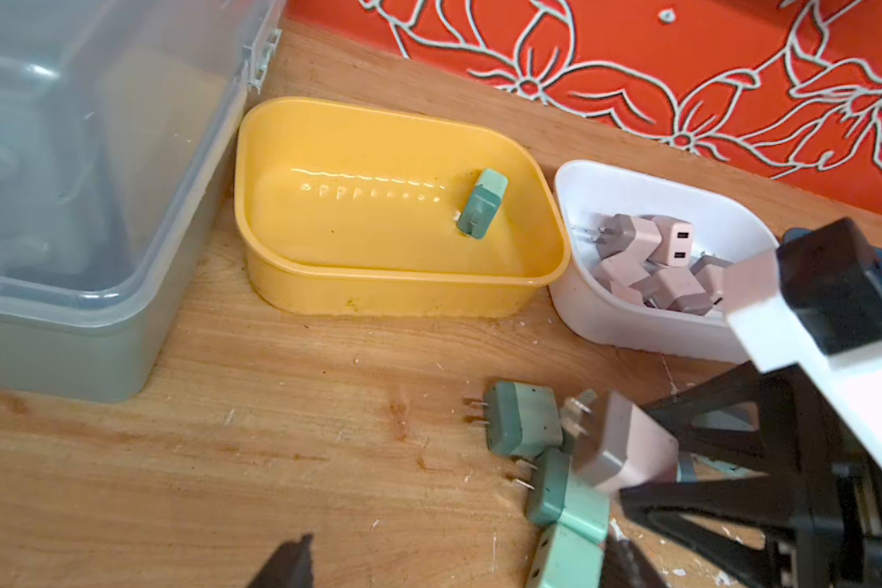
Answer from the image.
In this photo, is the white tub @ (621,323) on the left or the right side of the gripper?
right
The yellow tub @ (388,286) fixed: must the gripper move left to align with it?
yes
